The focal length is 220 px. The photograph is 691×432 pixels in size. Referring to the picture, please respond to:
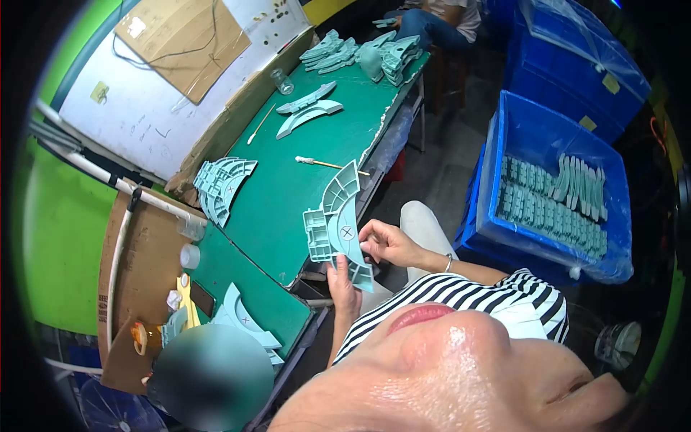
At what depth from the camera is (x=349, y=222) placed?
0.412 meters

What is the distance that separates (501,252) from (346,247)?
653 mm

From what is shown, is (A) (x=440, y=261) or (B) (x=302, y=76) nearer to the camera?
(A) (x=440, y=261)

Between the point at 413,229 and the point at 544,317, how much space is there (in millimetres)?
566

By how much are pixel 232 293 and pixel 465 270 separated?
61.3 cm

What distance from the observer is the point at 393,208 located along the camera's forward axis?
1281 mm

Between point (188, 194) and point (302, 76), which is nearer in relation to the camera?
point (188, 194)

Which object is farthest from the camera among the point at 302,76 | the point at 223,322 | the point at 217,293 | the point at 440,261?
the point at 302,76

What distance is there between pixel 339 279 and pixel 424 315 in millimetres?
315

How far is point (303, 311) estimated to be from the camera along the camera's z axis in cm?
52.1

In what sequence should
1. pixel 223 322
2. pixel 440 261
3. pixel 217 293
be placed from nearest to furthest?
1. pixel 440 261
2. pixel 223 322
3. pixel 217 293

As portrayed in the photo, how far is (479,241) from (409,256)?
22.37 inches

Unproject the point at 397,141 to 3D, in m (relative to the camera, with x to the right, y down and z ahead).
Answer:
(0.167, -0.298, 0.805)

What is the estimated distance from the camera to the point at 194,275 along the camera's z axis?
0.670m

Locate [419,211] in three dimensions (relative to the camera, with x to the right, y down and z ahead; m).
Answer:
(0.226, -0.026, 0.738)

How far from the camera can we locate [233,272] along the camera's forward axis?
61.8 centimetres

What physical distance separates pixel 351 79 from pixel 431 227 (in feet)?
2.038

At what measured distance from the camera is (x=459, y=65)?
1153 millimetres

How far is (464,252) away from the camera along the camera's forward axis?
90.9cm

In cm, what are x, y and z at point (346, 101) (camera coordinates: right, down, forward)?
(-2.6, -40.6, 68.5)

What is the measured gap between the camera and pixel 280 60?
69.5cm

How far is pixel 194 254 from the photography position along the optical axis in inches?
25.86
